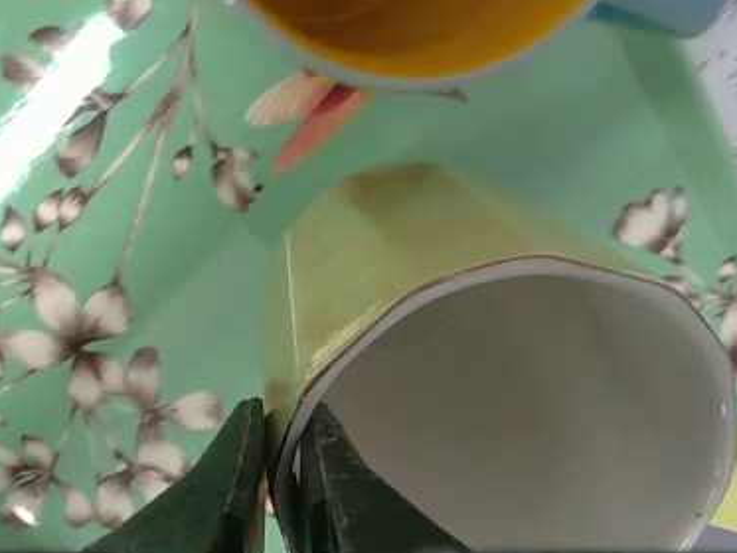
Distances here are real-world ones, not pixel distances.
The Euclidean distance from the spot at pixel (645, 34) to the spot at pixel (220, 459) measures 8.8 inches.
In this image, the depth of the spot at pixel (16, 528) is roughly 11.4 inches.
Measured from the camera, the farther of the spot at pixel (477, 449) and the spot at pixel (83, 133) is the spot at pixel (83, 133).
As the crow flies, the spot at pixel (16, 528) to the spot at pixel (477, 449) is 8.0 inches.
